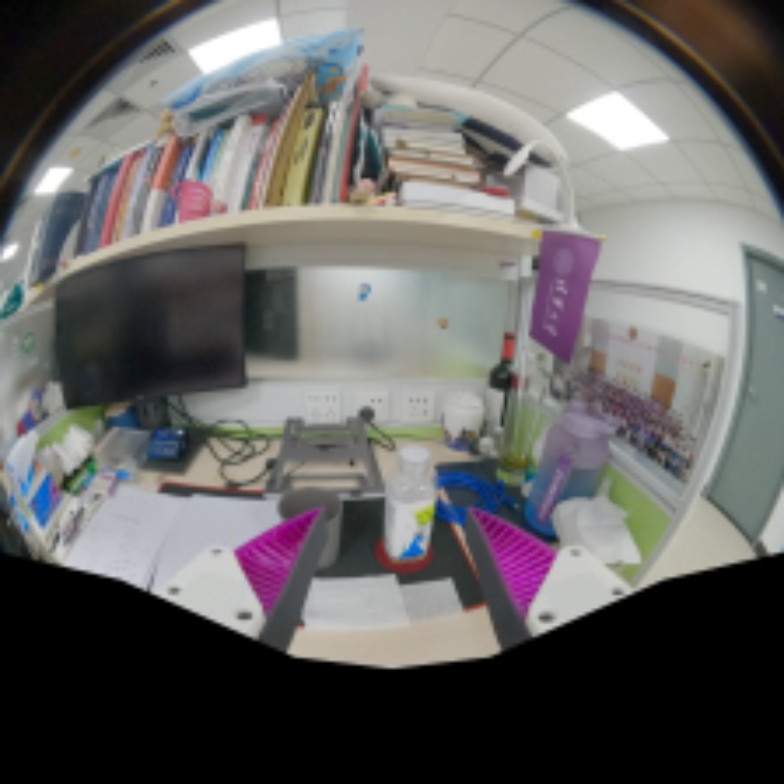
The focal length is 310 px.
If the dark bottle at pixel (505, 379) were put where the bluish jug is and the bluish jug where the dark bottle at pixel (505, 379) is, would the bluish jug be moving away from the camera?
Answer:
Yes.
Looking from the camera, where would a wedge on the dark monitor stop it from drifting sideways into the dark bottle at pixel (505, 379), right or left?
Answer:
Right.
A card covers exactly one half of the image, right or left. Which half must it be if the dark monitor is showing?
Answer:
Right.
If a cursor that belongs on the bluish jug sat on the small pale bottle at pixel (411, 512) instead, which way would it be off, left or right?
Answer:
Left.
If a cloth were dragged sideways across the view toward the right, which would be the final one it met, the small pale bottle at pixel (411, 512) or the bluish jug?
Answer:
The bluish jug.
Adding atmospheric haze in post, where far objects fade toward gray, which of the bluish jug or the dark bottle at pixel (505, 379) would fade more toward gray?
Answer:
The dark bottle.
